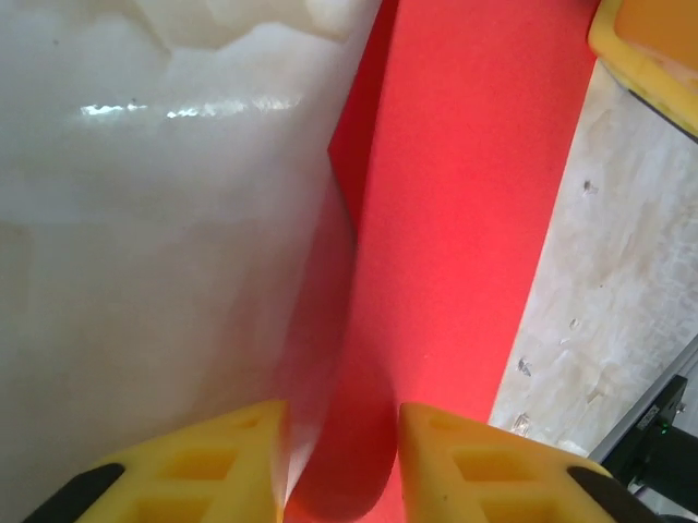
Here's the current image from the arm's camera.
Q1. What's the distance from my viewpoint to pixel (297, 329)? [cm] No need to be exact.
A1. about 10 cm

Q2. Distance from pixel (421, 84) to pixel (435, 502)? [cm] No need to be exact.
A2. about 8 cm

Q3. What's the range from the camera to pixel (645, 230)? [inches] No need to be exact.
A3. about 9 in

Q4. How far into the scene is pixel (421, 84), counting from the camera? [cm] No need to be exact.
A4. about 10 cm

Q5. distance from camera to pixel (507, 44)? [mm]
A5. about 111 mm

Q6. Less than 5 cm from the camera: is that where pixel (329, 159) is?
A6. no

